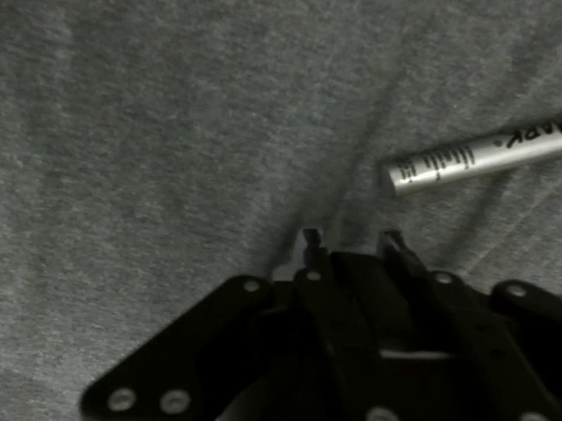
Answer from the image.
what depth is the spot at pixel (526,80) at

6.9 inches

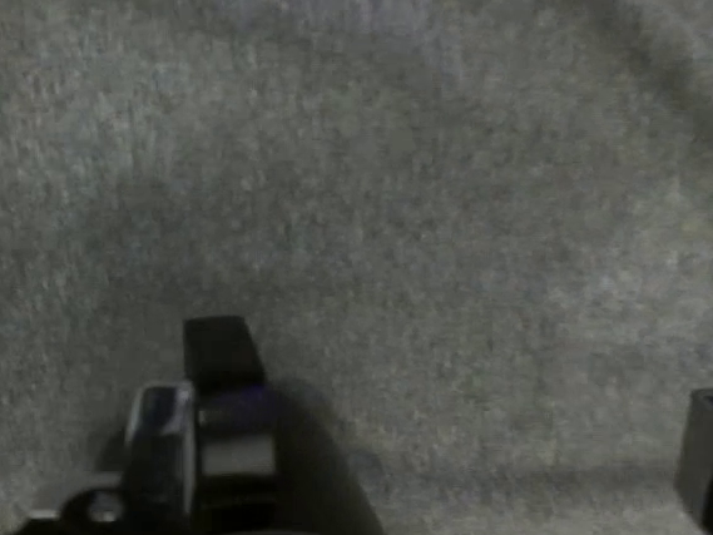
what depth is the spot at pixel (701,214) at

12.0 inches

